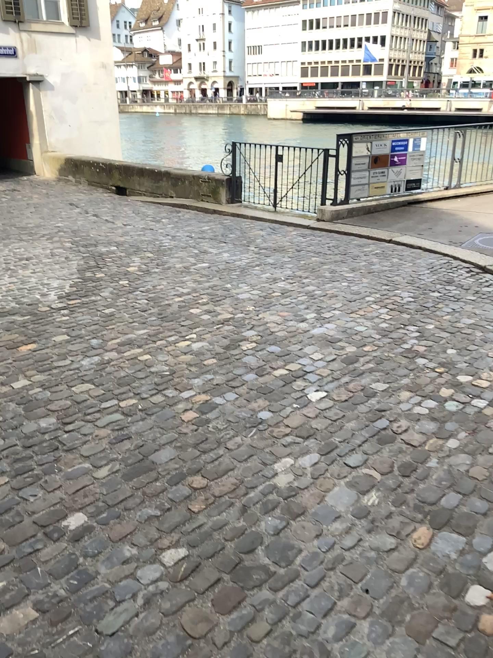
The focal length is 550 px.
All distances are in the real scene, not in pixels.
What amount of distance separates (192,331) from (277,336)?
60cm

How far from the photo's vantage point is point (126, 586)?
1.80 metres

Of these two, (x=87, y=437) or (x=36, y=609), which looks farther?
(x=87, y=437)

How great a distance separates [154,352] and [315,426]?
1287mm

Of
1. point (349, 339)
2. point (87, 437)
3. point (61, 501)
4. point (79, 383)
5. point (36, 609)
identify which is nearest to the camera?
point (36, 609)

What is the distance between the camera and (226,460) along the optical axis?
8.03 ft

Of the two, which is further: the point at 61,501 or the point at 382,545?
the point at 61,501

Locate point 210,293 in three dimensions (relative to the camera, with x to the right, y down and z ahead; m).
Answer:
(-0.30, -0.25, 4.68)

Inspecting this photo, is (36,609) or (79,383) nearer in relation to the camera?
(36,609)

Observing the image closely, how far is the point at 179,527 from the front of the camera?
206 cm

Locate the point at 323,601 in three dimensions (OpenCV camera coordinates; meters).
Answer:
(0.25, 0.90, 1.75)

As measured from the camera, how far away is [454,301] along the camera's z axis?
4590mm

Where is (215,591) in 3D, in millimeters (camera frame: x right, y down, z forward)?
(-97, 875, 1780)

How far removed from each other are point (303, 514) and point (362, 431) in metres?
0.69

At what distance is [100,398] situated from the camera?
2.95m

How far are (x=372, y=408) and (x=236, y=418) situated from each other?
2.40 feet

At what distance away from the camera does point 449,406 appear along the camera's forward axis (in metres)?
2.92

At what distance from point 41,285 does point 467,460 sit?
379 cm

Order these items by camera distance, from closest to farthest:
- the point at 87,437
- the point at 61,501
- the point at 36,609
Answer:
the point at 36,609 → the point at 61,501 → the point at 87,437

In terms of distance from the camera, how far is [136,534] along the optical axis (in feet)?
6.61

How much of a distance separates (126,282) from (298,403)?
2.53 metres

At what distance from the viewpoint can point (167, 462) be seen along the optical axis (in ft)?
7.94

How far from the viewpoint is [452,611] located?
172 cm
